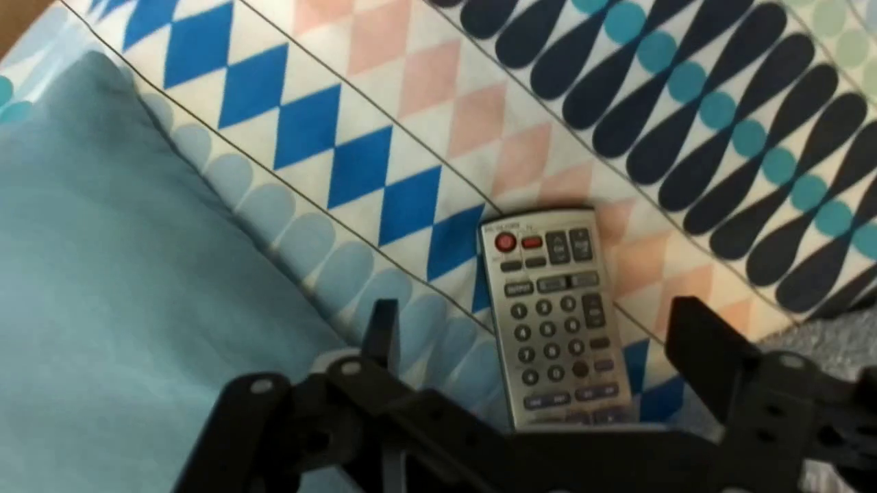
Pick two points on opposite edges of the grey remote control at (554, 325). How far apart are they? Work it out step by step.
Real size ~ 4.9 cm
Endpoints: (497, 337), (612, 313)
Apparent size = sqrt((612 - 497)**2 + (337 - 313)**2) = 117 px
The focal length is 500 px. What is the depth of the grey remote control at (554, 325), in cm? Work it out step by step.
Distance from the camera = focal length * real size / apparent size = 500 * 4.9 / 117 = 20.9 cm
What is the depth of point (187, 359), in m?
0.151
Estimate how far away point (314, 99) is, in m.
0.193
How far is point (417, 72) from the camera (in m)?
0.198
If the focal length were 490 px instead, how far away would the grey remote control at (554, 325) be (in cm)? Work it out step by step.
Distance from the camera = focal length * real size / apparent size = 490 * 4.9 / 117 = 20.5 cm
